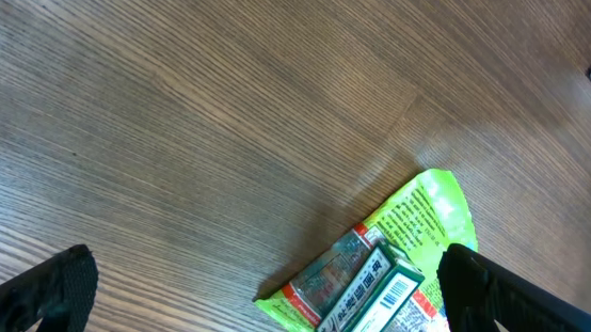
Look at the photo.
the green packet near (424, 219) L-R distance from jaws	right by 4.8 inches
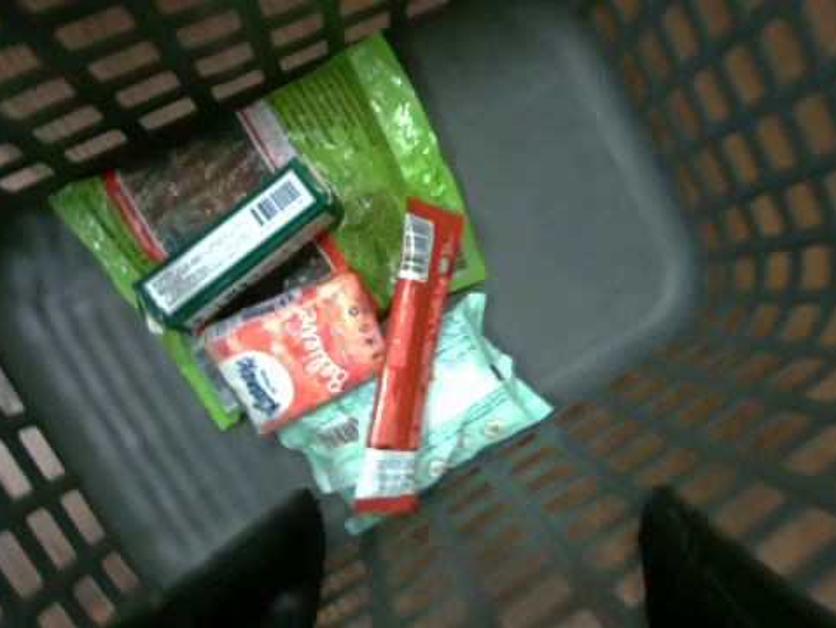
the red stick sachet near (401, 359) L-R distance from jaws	left by 1.6 inches
